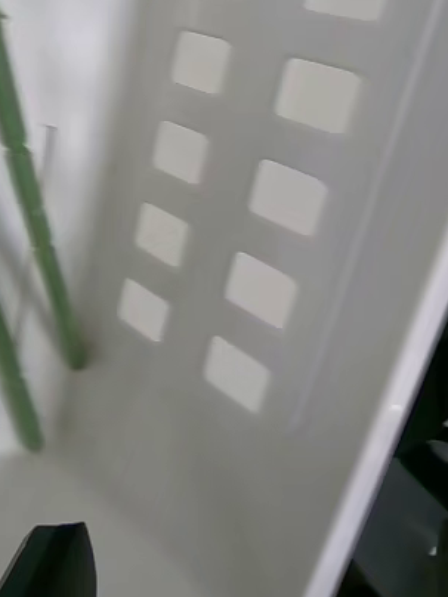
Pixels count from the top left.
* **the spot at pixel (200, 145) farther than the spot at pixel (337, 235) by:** 2.3 centimetres
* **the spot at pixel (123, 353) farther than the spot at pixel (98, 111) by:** 2.5 centimetres
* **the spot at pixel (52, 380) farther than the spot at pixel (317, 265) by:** 6.1 centimetres
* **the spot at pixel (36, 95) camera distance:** 15.2 centimetres
